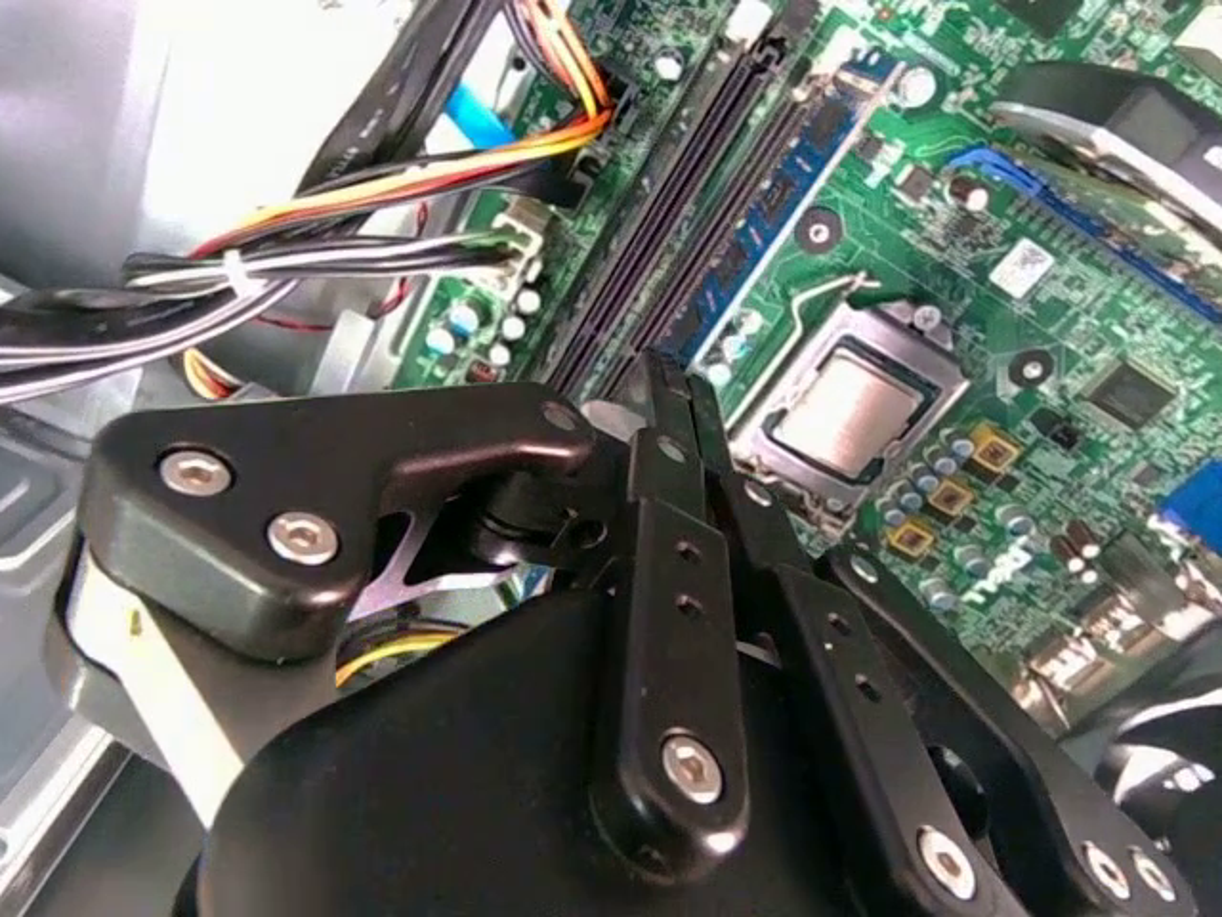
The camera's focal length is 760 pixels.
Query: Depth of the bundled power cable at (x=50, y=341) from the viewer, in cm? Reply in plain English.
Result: It's 13.8cm away.
